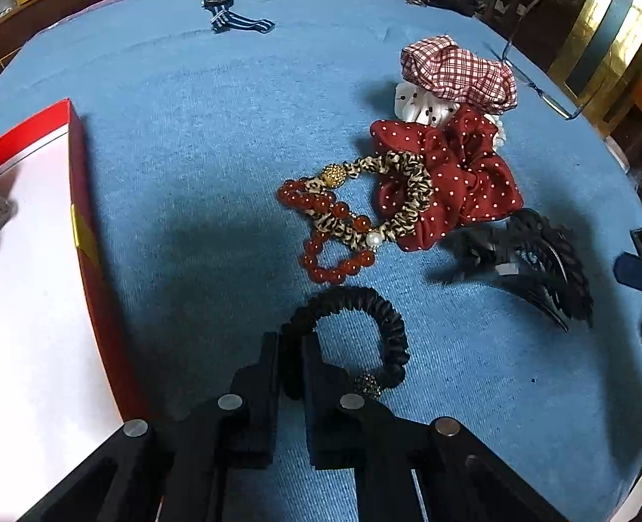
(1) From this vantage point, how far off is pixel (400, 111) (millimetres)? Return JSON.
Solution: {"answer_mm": 189}
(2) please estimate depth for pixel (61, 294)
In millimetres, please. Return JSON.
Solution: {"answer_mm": 113}
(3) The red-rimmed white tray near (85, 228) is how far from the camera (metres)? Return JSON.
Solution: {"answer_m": 0.116}
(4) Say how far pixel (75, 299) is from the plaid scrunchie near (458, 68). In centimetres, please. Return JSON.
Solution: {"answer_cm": 23.6}
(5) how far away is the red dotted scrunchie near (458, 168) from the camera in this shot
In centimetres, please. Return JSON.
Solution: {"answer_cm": 13.5}
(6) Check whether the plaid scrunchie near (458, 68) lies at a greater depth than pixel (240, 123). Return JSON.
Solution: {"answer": false}
